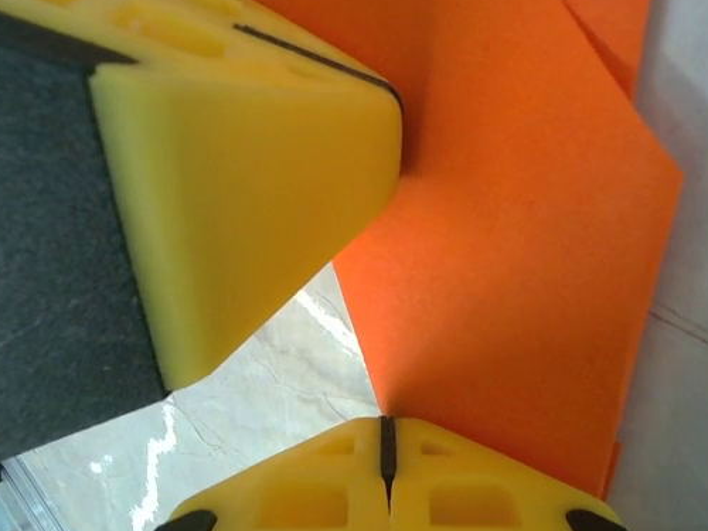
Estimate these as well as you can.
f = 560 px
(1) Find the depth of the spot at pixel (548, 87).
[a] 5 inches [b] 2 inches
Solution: [b]
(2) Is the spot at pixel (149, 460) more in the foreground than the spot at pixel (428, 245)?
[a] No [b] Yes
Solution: [a]
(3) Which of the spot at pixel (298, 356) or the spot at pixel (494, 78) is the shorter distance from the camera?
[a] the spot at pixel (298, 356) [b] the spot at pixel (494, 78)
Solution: [b]
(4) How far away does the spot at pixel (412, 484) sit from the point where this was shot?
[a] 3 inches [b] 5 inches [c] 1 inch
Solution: [a]
